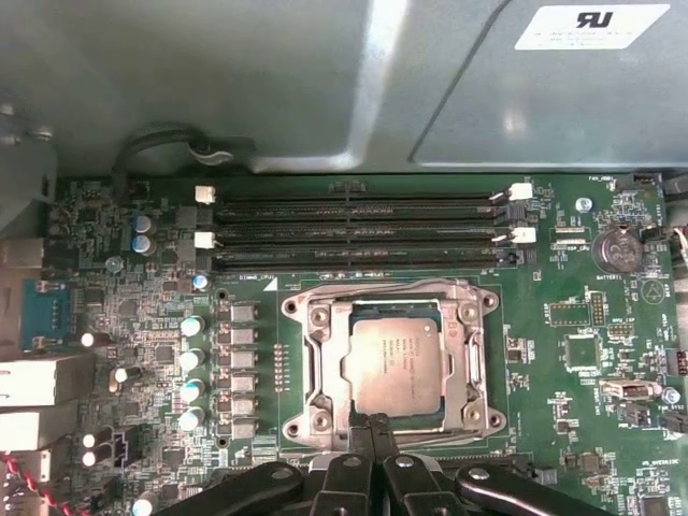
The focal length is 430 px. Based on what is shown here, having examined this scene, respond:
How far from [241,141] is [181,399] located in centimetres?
11.8

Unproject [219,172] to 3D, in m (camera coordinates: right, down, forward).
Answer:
(-0.060, -0.043, 0.203)

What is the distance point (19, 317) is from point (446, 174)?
0.665 feet

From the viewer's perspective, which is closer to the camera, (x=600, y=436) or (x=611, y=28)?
(x=611, y=28)

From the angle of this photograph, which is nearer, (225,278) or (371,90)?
(371,90)

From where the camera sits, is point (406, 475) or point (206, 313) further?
point (206, 313)

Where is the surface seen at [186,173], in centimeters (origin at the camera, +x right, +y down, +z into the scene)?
(-7.5, -4.3, 20.2)

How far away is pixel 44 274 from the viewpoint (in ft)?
0.632

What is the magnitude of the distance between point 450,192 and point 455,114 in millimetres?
60

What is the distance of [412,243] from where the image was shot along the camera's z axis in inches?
7.96

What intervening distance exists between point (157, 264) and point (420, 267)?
12.4cm

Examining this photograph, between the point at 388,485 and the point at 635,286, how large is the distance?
0.179m

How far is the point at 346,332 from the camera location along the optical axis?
19.2 centimetres

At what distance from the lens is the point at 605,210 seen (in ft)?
0.700

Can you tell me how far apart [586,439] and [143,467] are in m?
0.205

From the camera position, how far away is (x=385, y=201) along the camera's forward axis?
0.670ft

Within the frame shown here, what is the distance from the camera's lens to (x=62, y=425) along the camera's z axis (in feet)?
0.582

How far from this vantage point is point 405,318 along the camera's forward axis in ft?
0.633

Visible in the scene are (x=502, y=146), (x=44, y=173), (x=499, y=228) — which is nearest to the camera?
(x=44, y=173)

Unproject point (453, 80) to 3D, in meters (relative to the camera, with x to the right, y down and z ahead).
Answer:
(0.033, -0.055, 0.127)

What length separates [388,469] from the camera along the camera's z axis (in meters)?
0.104

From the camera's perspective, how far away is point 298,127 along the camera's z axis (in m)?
0.167

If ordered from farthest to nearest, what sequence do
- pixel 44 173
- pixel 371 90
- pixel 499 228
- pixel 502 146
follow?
pixel 499 228, pixel 502 146, pixel 44 173, pixel 371 90
